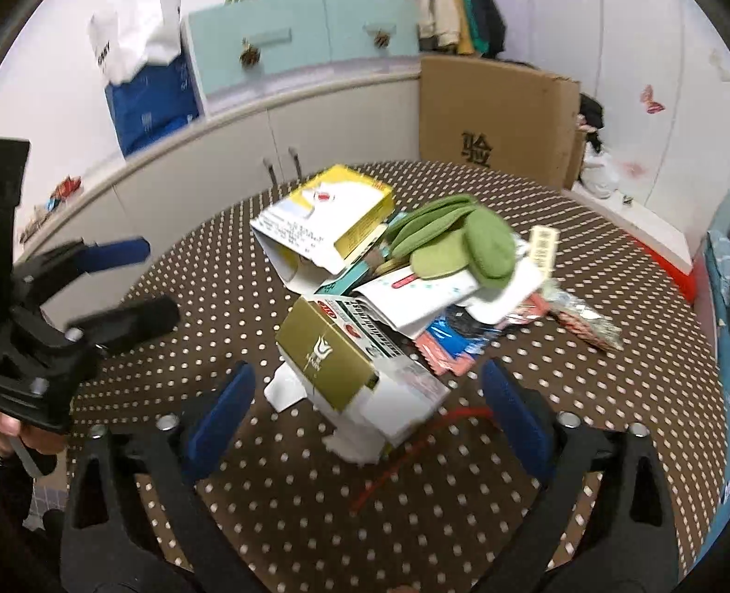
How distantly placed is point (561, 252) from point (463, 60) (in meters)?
0.69

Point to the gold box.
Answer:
[328,362]

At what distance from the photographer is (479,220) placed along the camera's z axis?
5.66 inches

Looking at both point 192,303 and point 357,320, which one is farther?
point 192,303

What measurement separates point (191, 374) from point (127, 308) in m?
0.09

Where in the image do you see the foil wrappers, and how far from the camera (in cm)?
(453, 342), 14.6 cm

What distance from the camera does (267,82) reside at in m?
0.54

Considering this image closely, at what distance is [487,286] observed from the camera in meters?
0.14

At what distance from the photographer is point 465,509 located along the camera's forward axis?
0.317 ft

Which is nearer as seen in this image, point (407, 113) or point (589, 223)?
point (589, 223)

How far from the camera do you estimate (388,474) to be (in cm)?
11.3

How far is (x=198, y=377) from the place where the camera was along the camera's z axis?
0.15m

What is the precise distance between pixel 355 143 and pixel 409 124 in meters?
0.22

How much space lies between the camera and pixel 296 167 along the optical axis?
2.114 feet

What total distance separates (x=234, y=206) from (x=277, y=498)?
11.46 inches

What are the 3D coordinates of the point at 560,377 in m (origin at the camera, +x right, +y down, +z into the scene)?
(0.111, 0.048, 0.131)

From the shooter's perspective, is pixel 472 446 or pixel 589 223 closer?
pixel 472 446

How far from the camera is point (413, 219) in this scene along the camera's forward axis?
0.18 meters

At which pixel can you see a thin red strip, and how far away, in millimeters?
(413, 448), 121 millimeters

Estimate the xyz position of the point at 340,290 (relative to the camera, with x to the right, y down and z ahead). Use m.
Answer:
(-0.013, -0.003, 0.156)
